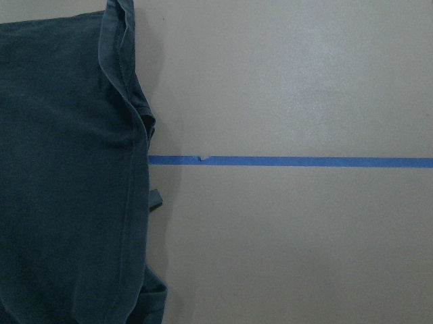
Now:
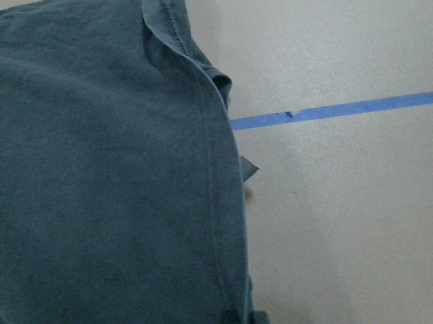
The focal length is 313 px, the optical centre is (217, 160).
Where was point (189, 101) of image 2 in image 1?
[126, 138]
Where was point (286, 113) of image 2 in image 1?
[197, 157]
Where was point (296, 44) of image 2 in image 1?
[220, 98]
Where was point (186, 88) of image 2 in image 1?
[126, 128]
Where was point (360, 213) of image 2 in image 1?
[226, 241]
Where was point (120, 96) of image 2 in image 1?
[78, 123]
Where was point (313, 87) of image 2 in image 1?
[222, 138]
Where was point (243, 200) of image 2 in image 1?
[149, 221]
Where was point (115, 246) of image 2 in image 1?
[61, 238]
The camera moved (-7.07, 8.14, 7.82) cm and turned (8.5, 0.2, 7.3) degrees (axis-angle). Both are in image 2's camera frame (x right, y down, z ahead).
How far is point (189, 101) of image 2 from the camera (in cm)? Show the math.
In image 1: (126, 138)
Lens distortion: small
With the camera's turn undone = (126, 138) rotated by (-8.5, -0.2, -7.3) degrees = (125, 196)
Shift in y = 196 - 101 = 95 px
Pixels from centre = 196 - 160 = 36 px
Depth = (focal length * move down - pixels from centre * move ahead) / shift = (313 * 8.14 - 36 * 7.82) / 95 = (2547.82 - 281.52) / 95 = 2266.3 / 95 = 23.9 cm
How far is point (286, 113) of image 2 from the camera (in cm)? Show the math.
In image 1: (197, 157)
Lens distortion: small
With the camera's turn undone = (197, 157) rotated by (-8.5, -0.2, -7.3) degrees = (198, 206)
Shift in y = 206 - 113 = 93 px
Pixels from centre = 206 - 160 = 46 px
Depth = (focal length * move down - pixels from centre * move ahead) / shift = (313 * 8.14 - 46 * 7.82) / 93 = (2547.82 - 359.72) / 93 = 2188.1 / 93 = 23.5 cm
